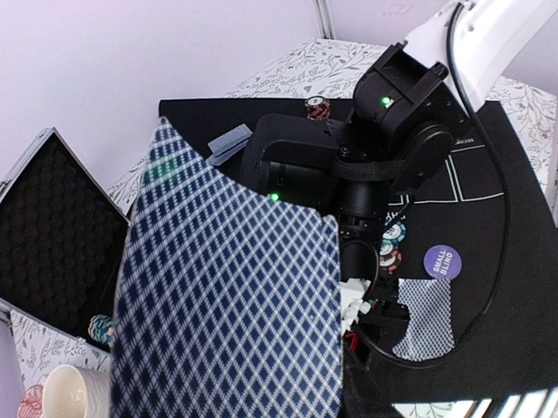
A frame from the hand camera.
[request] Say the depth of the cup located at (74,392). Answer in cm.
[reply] 25.0cm
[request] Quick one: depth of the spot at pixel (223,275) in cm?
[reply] 6.5cm
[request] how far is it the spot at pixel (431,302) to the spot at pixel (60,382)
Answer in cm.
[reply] 43.4cm
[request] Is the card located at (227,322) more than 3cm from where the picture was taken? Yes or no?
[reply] yes
